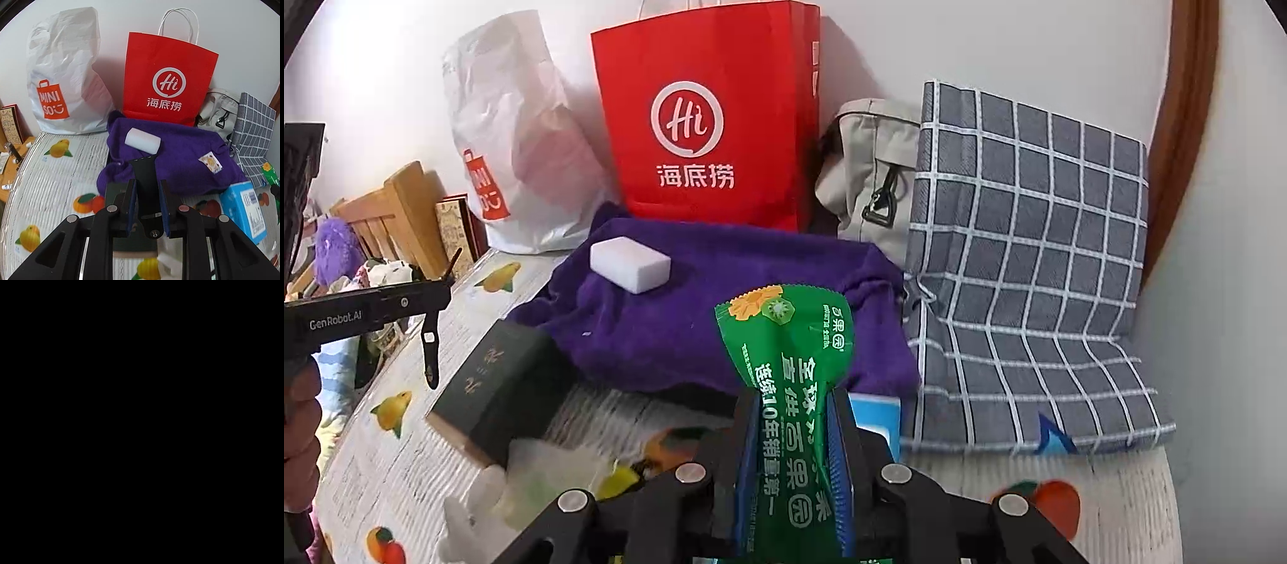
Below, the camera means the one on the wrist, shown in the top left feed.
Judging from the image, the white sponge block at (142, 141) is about 8 cm long.
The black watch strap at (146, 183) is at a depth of 12 cm.
